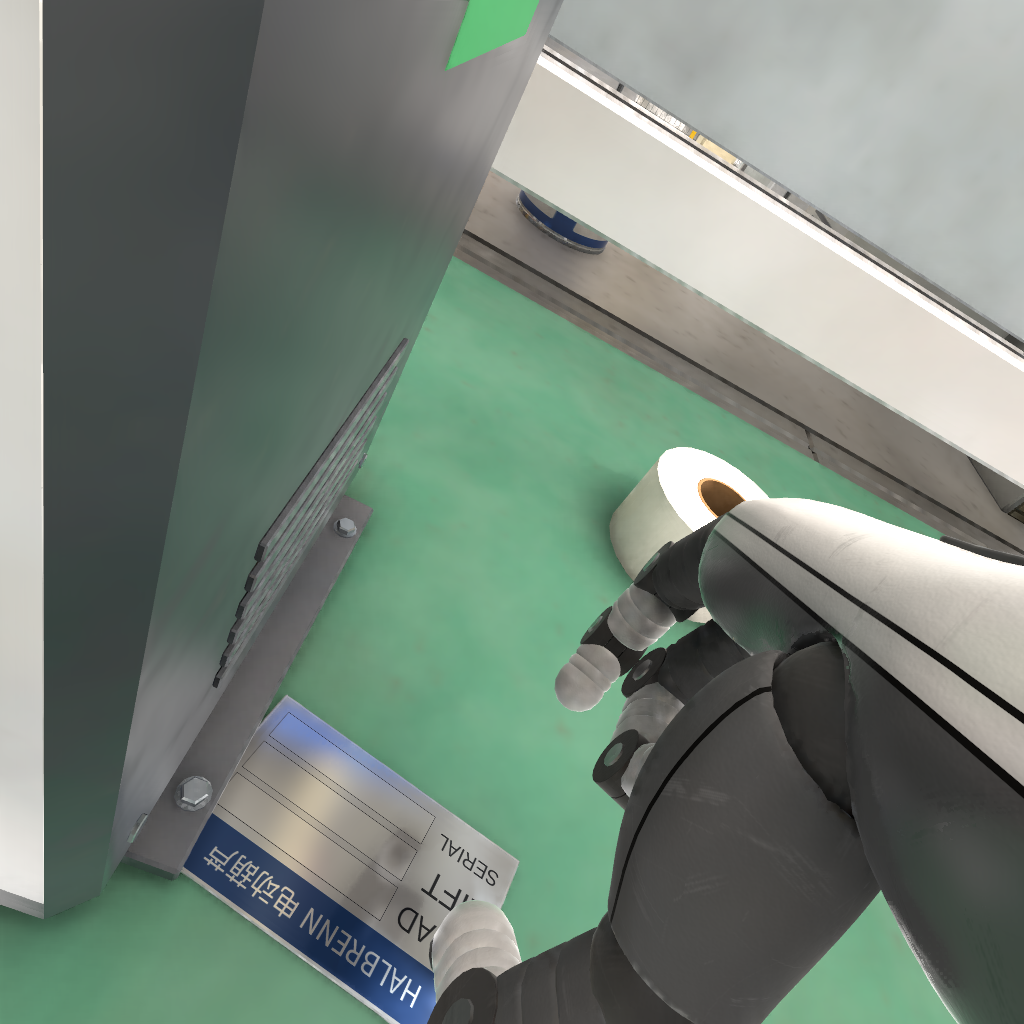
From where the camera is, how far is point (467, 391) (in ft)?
1.36

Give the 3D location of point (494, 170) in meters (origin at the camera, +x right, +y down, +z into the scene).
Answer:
(-0.013, -0.254, 0.492)

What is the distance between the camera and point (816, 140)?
45.8 cm

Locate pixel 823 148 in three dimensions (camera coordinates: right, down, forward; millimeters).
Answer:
(216, -253, 460)

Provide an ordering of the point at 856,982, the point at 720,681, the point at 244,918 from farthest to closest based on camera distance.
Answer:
1. the point at 856,982
2. the point at 244,918
3. the point at 720,681

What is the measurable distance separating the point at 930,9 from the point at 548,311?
0.993ft

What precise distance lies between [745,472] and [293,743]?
1.325ft

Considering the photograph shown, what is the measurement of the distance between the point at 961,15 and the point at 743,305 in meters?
0.20

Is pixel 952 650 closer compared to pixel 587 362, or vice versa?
pixel 952 650

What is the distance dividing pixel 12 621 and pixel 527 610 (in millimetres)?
248

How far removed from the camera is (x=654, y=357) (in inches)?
23.55

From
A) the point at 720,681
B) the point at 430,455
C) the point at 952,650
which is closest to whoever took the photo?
the point at 952,650

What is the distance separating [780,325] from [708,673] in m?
0.45

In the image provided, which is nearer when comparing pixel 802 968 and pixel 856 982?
pixel 802 968

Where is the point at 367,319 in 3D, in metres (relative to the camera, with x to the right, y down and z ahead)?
(-0.028, -0.038, 0.130)

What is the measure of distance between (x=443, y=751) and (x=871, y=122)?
485mm

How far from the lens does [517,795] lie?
247mm

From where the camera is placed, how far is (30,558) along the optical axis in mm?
67

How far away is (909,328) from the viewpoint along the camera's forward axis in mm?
510

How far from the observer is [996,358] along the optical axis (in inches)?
20.17

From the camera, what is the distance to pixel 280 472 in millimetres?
121

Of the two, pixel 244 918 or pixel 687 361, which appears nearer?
pixel 244 918

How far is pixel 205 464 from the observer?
0.246ft
